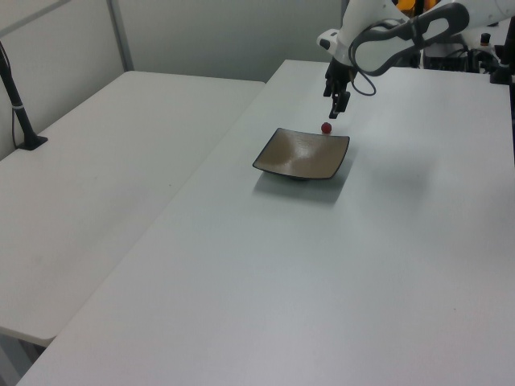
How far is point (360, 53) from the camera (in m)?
1.086
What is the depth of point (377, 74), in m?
1.108
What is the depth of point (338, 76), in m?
1.269
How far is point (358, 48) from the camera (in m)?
1.087
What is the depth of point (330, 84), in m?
1.384
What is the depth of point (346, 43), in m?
1.193
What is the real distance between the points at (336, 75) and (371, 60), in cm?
19.7
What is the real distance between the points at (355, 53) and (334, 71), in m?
0.168
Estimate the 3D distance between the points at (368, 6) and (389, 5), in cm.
4.7
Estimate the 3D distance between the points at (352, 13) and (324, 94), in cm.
30.3
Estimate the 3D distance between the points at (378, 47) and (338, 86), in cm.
24.3
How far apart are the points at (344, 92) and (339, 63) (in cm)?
7.4
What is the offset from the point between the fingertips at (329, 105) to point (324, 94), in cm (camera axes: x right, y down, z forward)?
-1.1, -3.6, 2.3
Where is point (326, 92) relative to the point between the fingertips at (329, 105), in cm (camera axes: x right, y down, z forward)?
-0.7, -4.2, 1.6
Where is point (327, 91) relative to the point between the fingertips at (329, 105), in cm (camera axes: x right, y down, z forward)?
-0.3, -4.4, 1.4
